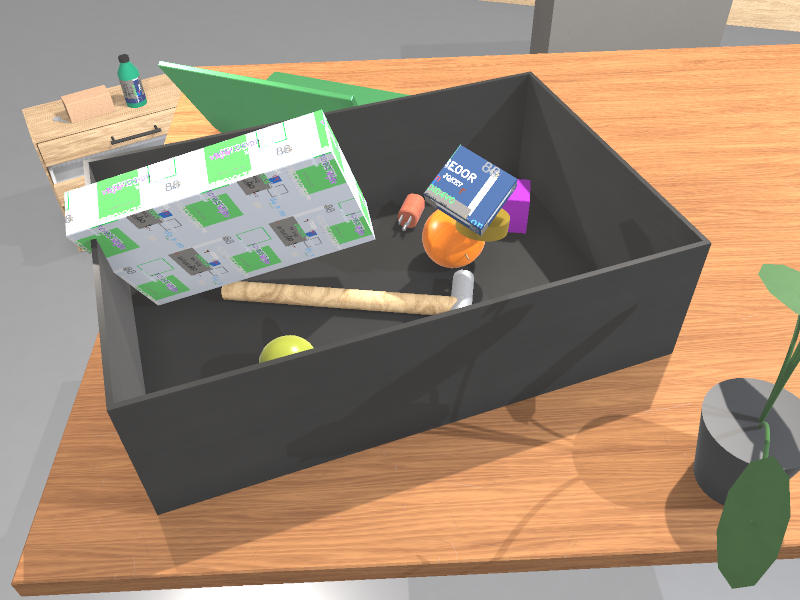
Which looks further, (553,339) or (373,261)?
(373,261)

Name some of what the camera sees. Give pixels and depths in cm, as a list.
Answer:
- box [224,211]: 78.6 cm
- hammer [355,296]: 91.3 cm

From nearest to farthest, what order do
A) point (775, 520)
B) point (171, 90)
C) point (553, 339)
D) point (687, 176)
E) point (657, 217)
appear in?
point (775, 520) → point (553, 339) → point (657, 217) → point (687, 176) → point (171, 90)

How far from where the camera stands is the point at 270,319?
0.921 meters

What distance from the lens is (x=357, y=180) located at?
1037mm

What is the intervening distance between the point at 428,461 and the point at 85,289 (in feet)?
5.887

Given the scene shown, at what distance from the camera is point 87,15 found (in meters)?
3.715

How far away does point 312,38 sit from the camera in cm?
347.4

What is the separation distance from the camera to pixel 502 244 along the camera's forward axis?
40.01 inches

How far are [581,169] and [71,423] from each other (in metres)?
0.685

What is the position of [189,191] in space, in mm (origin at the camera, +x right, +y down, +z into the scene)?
(-215, -111, 752)

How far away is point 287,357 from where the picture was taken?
0.652 metres

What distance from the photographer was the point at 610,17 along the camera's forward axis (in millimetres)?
2126

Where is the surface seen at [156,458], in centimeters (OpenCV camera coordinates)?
(-22.3, 14.5, 67.5)

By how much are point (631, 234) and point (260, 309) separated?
1.528 ft

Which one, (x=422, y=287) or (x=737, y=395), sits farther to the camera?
(x=422, y=287)

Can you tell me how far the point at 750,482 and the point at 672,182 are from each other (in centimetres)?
67.5

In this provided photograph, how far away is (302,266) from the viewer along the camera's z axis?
992mm
